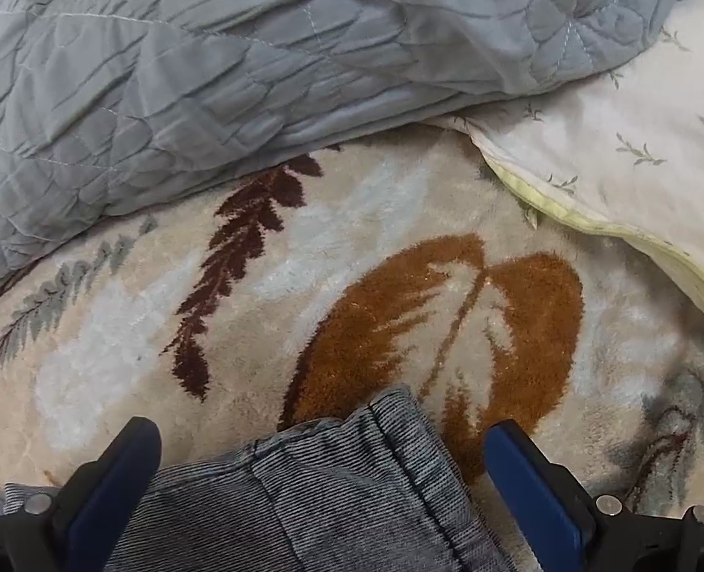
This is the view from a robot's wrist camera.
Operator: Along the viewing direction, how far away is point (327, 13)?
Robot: Close to 0.137 m.
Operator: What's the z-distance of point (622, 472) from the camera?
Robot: Depth: 0.109 m.
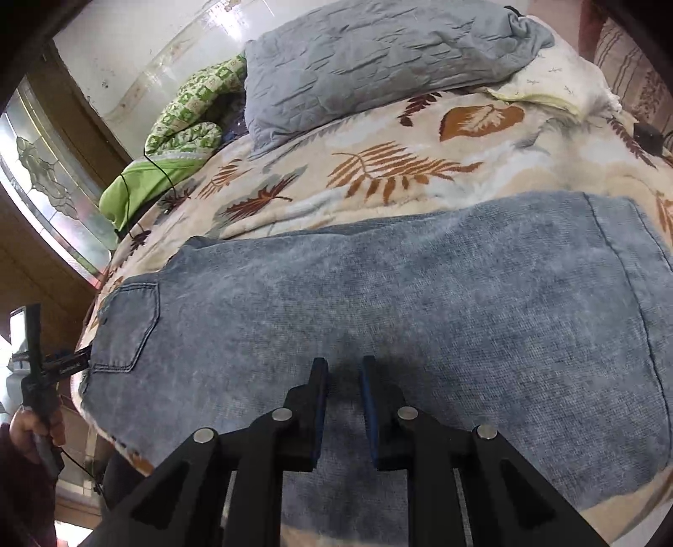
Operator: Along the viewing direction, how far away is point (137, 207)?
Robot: Close to 0.510 m.
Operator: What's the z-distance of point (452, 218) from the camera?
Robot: Depth: 0.129 m.
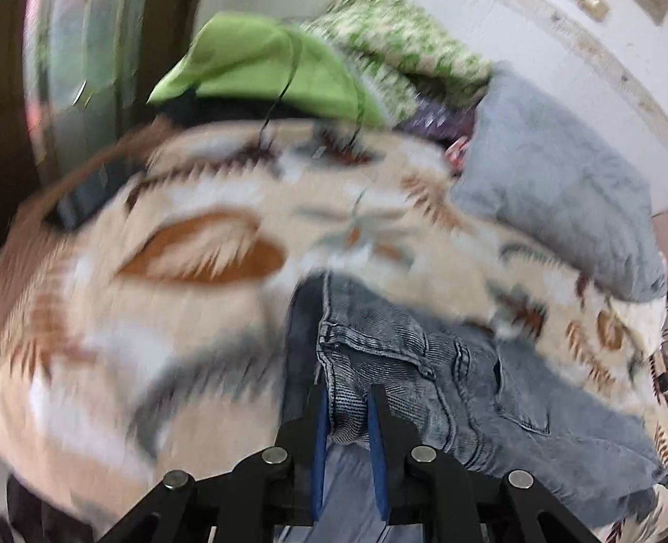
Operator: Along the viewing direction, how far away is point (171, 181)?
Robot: Close to 0.317 m.
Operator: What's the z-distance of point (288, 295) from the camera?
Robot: Depth: 0.275 m.
